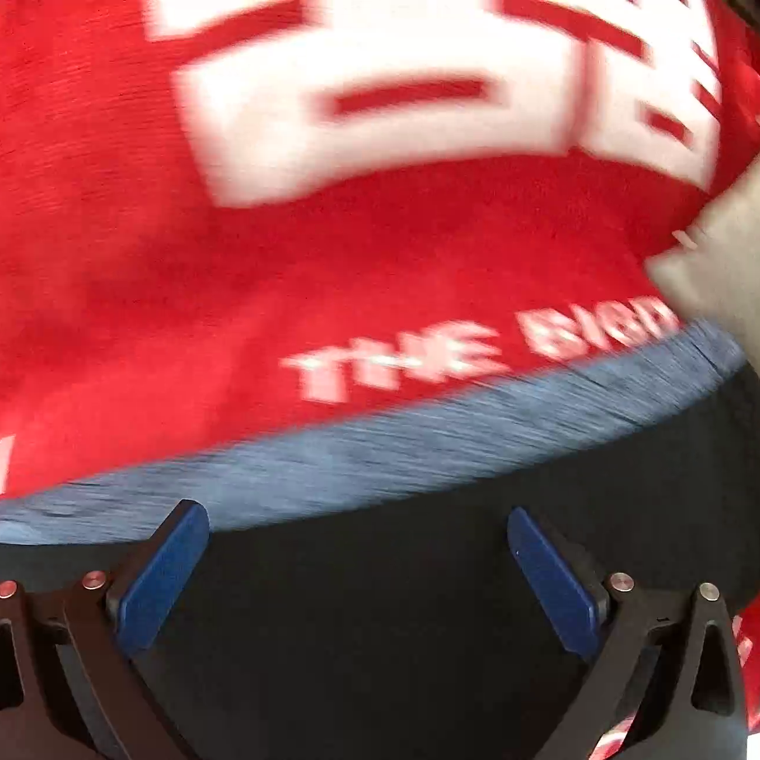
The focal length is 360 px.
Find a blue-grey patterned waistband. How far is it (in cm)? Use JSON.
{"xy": [503, 425], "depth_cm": 12.4}
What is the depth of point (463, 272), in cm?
16.3
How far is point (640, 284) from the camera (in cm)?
15.7
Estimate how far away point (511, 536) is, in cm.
10.5
